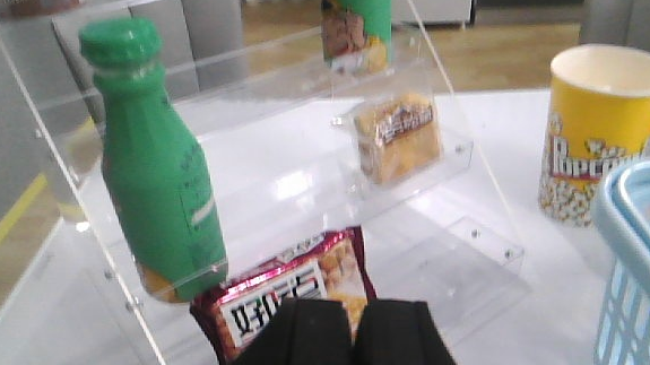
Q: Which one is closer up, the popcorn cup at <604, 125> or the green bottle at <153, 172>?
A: The nearer one is the green bottle.
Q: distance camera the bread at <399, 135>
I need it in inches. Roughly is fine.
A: The depth is 19 inches.
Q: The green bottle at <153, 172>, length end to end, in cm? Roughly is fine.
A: That's around 19 centimeters.
